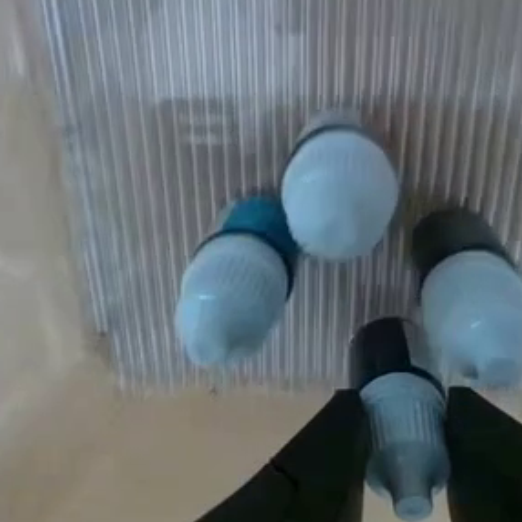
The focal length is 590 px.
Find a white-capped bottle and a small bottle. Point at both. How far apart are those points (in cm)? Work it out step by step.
White-capped bottle: pixel (473, 291), depth ≈ 9.5 cm
Small bottle: pixel (241, 269), depth ≈ 10.1 cm
Gap across the image ≈ 3.8 cm
Depth gap = 10.1 - 9.5 = 0.6 cm
Distance = √(gap across the image² + depth gap²) = √(3.8² + 0.6²) = 3.8 cm
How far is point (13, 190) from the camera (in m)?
0.131
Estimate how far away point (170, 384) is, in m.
0.153
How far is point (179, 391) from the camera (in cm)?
15.4
